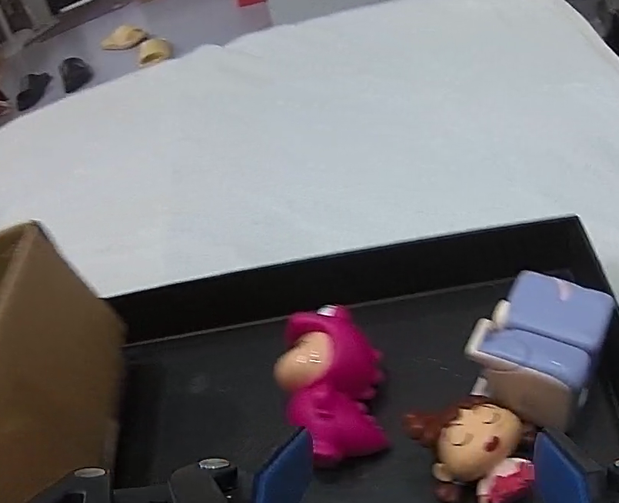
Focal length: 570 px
### Tell me the distance from the viewpoint to the brown-haired doll figurine near 476,441. (in cm)
17.5

### How far is the black tray near 560,247 from where the picture was taken? (in cm)
23.5

### Estimate the distance from the camera to the pink dinosaur-suit figurine near 331,389. (in cm)
20.7

### Is point 339,275 further back in the scene than the lavender cube toy near 547,342?
Yes.

### From the camera, how far is point 500,111? (in cm)
34.7

### How far back from the lens is point 471,428? (in cm)
17.8

### Give me the depth of point 184,243. (in cm)
34.3

### How far off is the brown-haired doll figurine near 476,441 from the black tray near 560,247? (in cm)
10.5

